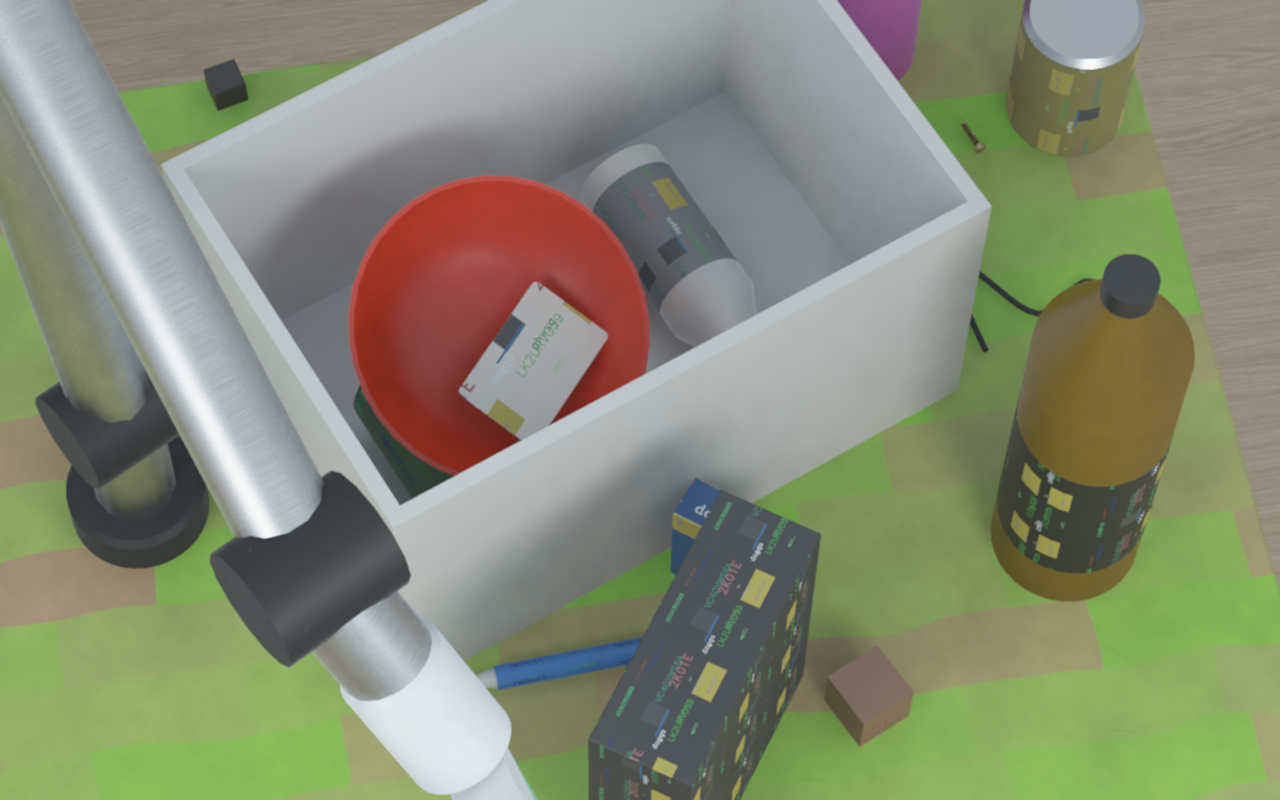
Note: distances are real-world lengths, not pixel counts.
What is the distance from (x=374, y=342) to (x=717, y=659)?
0.306 meters

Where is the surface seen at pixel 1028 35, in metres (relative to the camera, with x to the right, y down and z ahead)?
(0.234, -0.220, 2.243)

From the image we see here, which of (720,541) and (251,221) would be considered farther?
(251,221)

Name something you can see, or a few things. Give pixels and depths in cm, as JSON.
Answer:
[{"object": "bowl", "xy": [466, 297], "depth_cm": 216.1}, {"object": "bolt", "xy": [973, 138], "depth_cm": 232.7}]

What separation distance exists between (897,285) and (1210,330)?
4.117ft

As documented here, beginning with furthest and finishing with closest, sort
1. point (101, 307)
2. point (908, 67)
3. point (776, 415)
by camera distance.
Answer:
point (908, 67) > point (776, 415) > point (101, 307)

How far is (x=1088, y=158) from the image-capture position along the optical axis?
2328 mm

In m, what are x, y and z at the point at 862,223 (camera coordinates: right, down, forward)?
(0.133, -0.106, 2.231)

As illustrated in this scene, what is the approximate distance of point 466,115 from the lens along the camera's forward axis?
2.187m

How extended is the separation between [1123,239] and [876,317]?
271 mm

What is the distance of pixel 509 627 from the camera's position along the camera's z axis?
2164 mm

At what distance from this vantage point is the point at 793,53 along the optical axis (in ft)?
7.205

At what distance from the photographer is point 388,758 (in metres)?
2.139

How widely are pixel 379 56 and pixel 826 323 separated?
0.965ft

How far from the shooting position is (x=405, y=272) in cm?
214.2

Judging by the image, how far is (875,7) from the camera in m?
2.262

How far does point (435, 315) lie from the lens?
215.4 centimetres

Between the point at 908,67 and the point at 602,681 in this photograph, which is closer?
the point at 602,681
